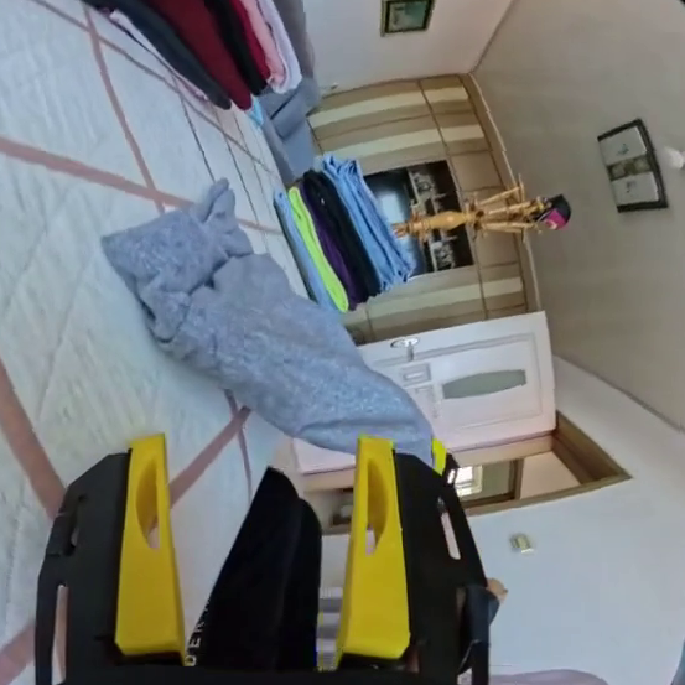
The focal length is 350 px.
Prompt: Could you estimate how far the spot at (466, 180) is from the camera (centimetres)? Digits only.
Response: 416.3

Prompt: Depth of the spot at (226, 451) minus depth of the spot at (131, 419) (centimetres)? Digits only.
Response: 10.2

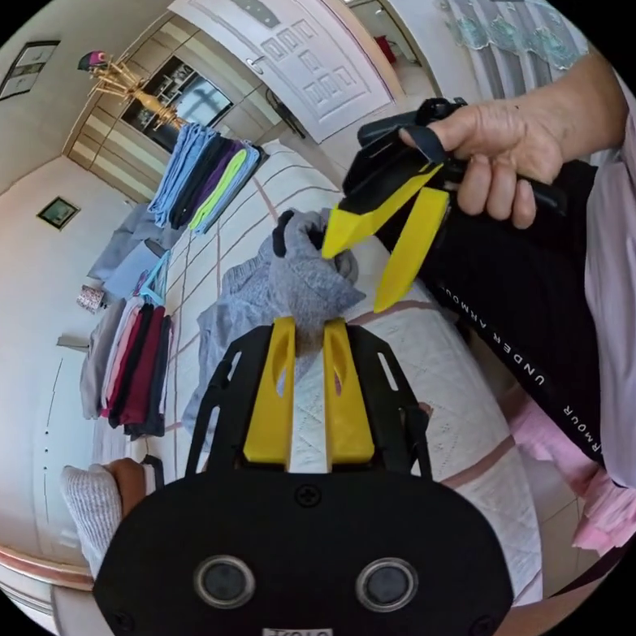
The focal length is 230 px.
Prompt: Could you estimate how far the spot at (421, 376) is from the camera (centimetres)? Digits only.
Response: 22.9

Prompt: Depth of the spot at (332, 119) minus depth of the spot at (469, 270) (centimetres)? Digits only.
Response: 156.8

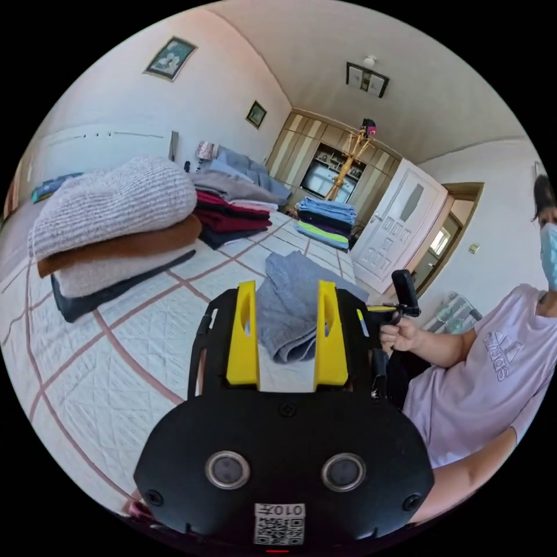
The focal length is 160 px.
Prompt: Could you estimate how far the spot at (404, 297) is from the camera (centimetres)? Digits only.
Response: 29.9

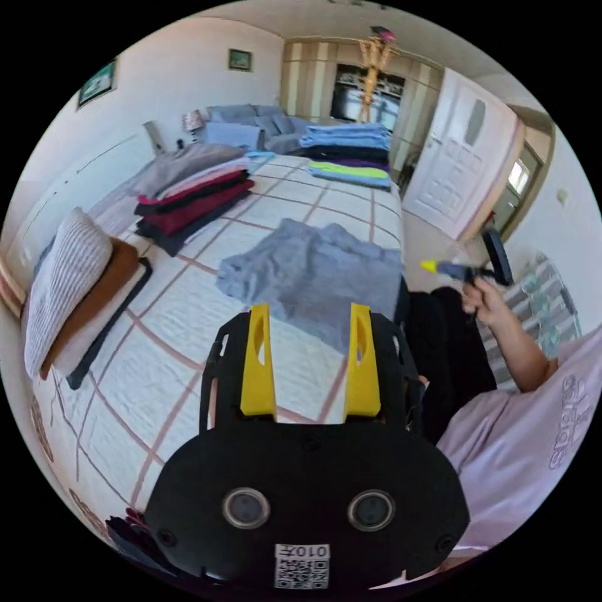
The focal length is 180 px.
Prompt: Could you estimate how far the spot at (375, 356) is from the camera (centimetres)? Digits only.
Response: 8.1

